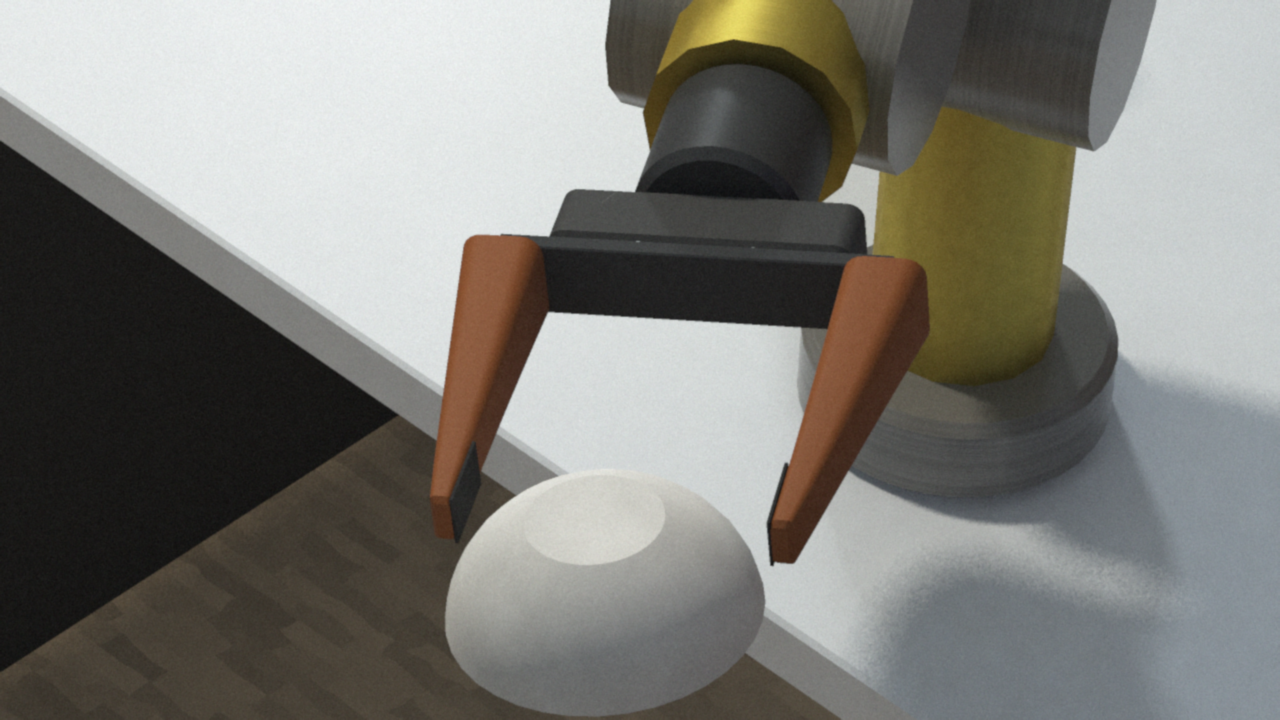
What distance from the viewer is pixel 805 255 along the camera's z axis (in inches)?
50.12

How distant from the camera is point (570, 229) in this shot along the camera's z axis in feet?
4.241

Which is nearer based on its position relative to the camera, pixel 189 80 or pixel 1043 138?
pixel 1043 138

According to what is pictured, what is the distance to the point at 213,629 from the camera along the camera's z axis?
254.9 cm

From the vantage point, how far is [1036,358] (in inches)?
61.47

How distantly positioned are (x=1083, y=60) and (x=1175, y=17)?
352mm

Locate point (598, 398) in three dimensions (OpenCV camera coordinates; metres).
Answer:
(-0.015, 0.014, 1.595)

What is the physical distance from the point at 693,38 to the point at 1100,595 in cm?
29.5

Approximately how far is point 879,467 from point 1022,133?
142mm

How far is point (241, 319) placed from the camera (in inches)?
99.41

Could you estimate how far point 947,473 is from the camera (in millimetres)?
1549

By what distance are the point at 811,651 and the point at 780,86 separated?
257mm

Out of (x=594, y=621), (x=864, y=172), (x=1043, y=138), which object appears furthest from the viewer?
(x=864, y=172)

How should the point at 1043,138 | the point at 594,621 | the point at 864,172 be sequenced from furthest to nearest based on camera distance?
the point at 864,172 > the point at 1043,138 > the point at 594,621

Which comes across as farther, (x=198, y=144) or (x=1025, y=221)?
(x=198, y=144)

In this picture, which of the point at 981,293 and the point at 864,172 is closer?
the point at 981,293

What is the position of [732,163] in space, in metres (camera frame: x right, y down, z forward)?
(0.027, -0.057, 1.295)

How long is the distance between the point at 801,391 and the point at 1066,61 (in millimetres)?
200

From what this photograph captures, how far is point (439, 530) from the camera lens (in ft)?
3.975

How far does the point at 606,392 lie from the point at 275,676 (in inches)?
37.75

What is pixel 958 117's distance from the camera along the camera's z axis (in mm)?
1478

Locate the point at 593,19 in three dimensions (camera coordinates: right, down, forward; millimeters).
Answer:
(-18, -135, 1765)

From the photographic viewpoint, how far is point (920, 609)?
1.519 meters
